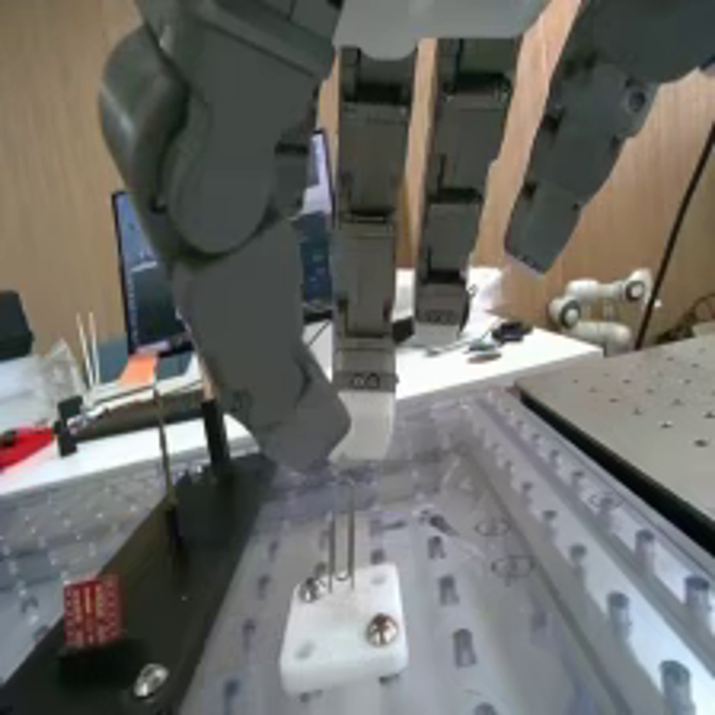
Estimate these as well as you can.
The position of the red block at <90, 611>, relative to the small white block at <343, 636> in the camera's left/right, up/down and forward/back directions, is 9 centimeters to the left, 0 centimeters up and 1 centimeter forward.
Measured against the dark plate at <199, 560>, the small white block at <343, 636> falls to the right in the image.
